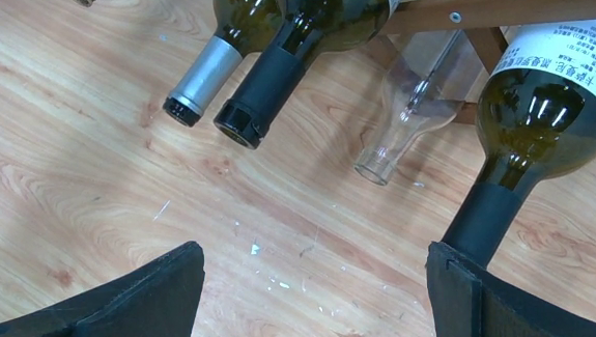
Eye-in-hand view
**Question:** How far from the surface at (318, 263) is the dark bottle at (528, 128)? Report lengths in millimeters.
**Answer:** 220 millimeters

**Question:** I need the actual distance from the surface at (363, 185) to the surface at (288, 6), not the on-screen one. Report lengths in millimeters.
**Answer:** 189 millimeters

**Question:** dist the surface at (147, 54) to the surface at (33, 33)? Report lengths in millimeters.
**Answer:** 121 millimeters

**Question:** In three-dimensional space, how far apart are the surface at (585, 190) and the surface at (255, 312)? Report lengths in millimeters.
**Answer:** 319 millimeters

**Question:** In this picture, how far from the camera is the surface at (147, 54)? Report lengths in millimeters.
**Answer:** 461 millimeters

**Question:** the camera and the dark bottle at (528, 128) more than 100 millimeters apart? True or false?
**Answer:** true

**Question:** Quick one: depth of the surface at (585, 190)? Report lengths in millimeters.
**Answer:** 387 millimeters

